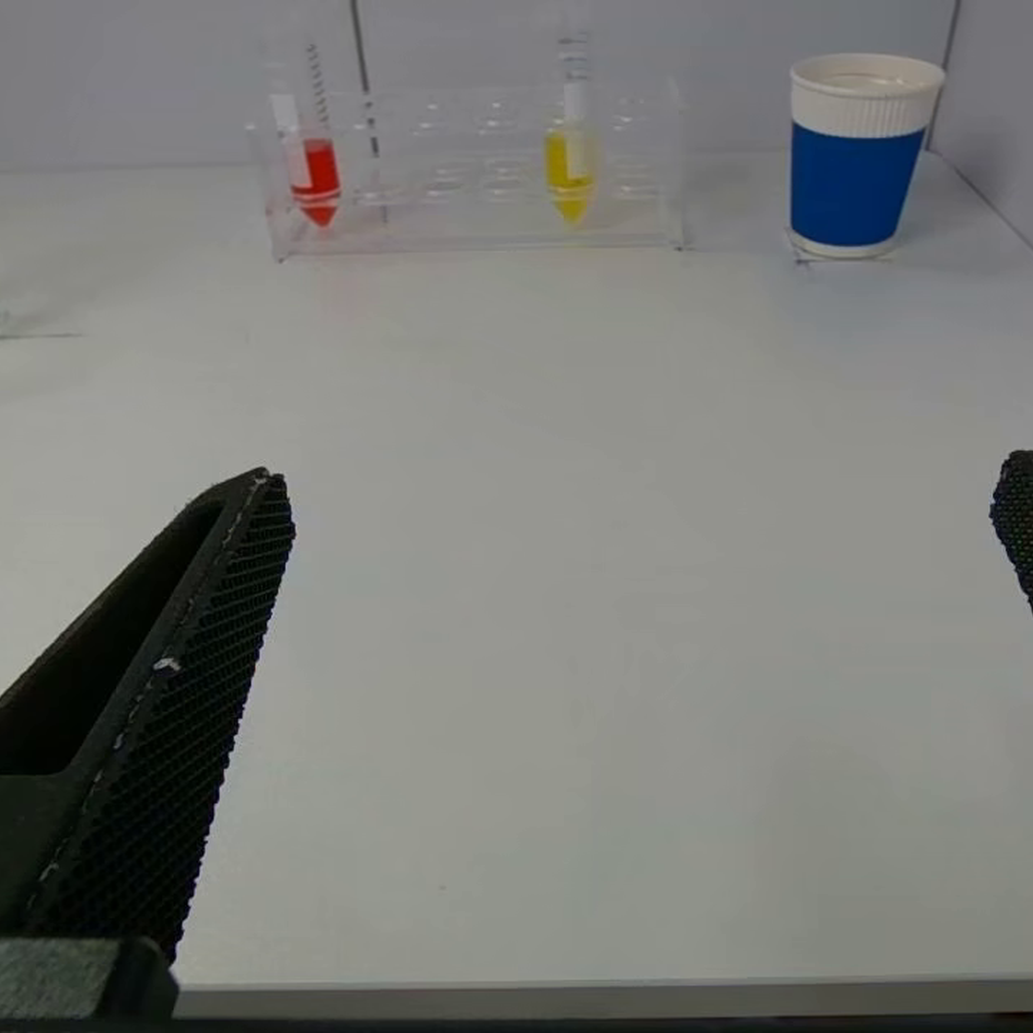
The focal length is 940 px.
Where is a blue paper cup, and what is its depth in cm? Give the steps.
Location: (867, 95)
Edges: (792, 155), (917, 156)
Apparent span = sqrt((917 - 792)^2 + (156 - 155)^2) = 125 px
Real span: about 6.3 cm
Distance = focal length * real span / apparent span = 940 * 6.3 / 125 = 47.4 cm
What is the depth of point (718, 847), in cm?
23.5
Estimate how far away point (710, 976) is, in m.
0.207
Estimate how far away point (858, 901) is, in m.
0.221
